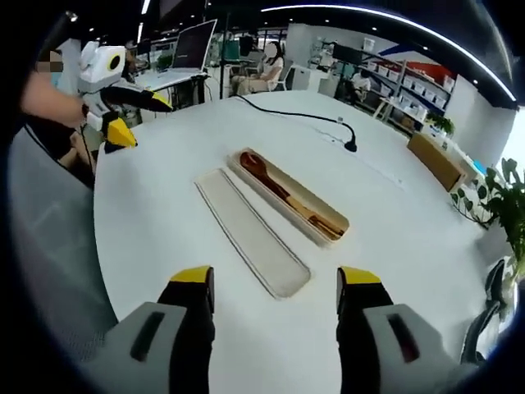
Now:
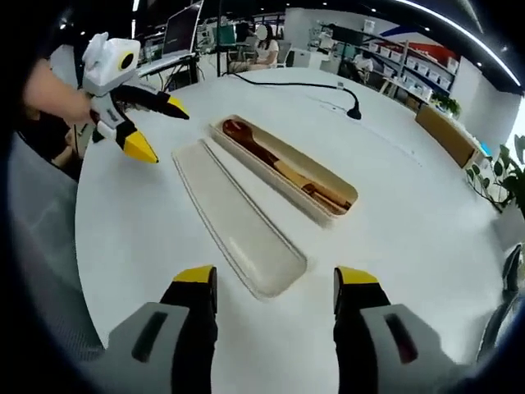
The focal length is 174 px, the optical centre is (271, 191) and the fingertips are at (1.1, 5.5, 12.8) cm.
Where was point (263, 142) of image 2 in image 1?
[276, 178]
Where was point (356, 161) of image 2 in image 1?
[350, 193]
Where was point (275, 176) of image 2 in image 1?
[286, 208]
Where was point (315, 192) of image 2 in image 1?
[317, 222]
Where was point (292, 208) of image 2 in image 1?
[299, 233]
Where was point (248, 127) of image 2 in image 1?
[262, 162]
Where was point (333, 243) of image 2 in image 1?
[331, 261]
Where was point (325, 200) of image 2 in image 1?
[325, 228]
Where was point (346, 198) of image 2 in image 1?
[340, 227]
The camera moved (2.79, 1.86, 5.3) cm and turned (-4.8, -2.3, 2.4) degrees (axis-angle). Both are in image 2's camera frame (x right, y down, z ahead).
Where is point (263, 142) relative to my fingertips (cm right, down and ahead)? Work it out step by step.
Match in image 1: (276, 178)
Lens distortion: small
Without the rotation = (276, 178) rotated by (4.8, 2.3, -2.4) degrees = (282, 163)
Disparity in y = 163 - 142 = 21 px
Pixels from centre = 163 - 191 = -28 px
Depth = (focal length * move down - pixels from centre * move ahead) / disparity = (174 * 1.86 - (-28) * 5.3) / 21 = (323.64 - (-148.4)) / 21 = 472.04 / 21 = 22.5 cm
Right of the camera ~ -1.0 cm
Down from the camera ~ -6.6 cm
Offset = (right, down, depth) - fingertips = (-1.0, -6.6, 22.5) - (1.1, 5.5, 12.8) = (-2.1, -12.1, 9.7) cm
Would closing now pinch that exact spot? no
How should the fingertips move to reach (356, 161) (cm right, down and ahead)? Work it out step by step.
Match in image 1: (350, 193)
Lens distortion: too large to triangulate
Depth ~ 24.6 cm
Right of the camera ~ 13.3 cm
Down from the camera ~ -4.8 cm
Offset = (right, down, depth) - fingertips = (13.3, -4.8, 24.6) - (1.1, 5.5, 12.8) = (12.2, -10.3, 11.8) cm
Would closing now pinch that exact spot? no
